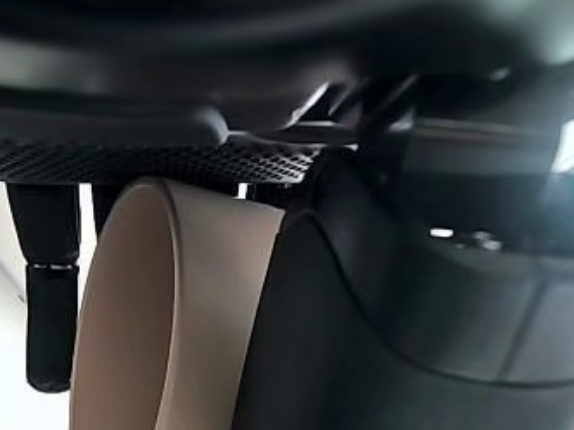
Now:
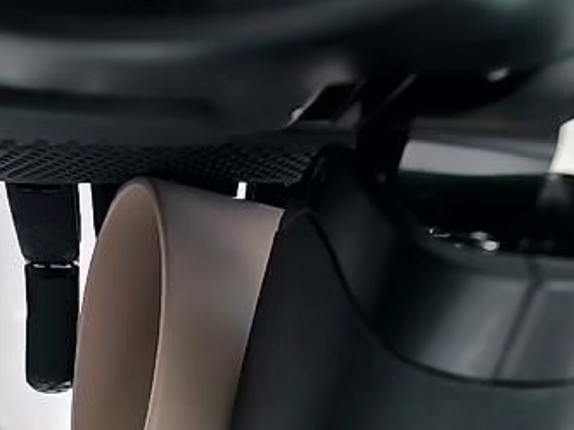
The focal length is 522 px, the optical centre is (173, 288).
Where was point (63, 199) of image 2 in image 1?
on the gripper
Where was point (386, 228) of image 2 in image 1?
on the gripper
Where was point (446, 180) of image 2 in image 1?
on the gripper
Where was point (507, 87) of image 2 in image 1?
on the gripper
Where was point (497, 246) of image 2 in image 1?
on the gripper
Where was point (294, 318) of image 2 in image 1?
on the gripper
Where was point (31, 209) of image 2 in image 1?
on the gripper
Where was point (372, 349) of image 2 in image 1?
on the gripper
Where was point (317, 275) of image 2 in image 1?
on the gripper
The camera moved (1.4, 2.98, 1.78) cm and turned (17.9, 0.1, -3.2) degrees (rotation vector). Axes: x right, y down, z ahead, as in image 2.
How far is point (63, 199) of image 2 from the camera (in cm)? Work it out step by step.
Same point in image 1: it moves with the camera, so can't triangulate
Depth ≈ 14.4 cm
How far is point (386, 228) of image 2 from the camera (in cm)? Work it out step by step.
Same point in image 1: it moves with the camera, so can't triangulate
Depth ≈ 5.3 cm
